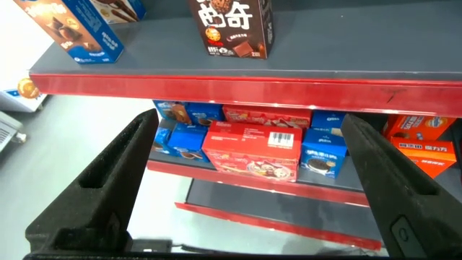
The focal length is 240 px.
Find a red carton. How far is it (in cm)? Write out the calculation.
Pixel: (250, 150)
Edge pixels: (203, 145), (300, 155)
Apparent span = √((300 - 203)² + (155 - 145)²) = 98 px
True span ≈ 23.9 cm
Depth = focal length × true span / apparent span = 240 × 23.9 / 98 = 58.5 cm
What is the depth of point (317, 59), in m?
0.297
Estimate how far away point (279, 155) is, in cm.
54.5
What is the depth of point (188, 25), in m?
0.406
